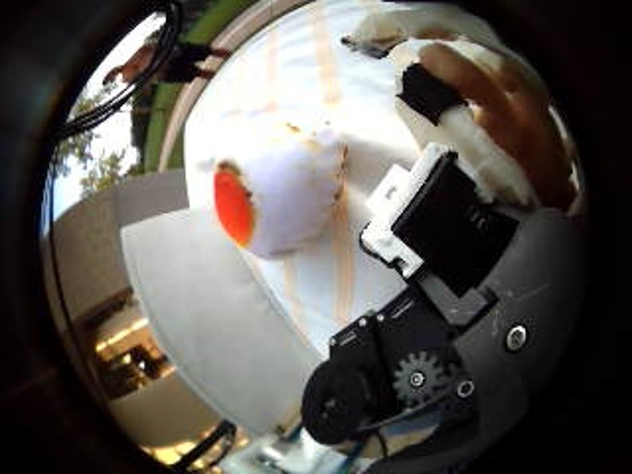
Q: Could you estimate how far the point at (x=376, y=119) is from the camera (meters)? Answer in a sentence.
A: Looking through the camera, the point at (x=376, y=119) is about 0.082 m away.
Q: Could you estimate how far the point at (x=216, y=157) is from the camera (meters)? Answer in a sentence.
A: Looking through the camera, the point at (x=216, y=157) is about 0.202 m away.
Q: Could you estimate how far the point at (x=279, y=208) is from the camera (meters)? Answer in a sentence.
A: Looking through the camera, the point at (x=279, y=208) is about 0.074 m away.
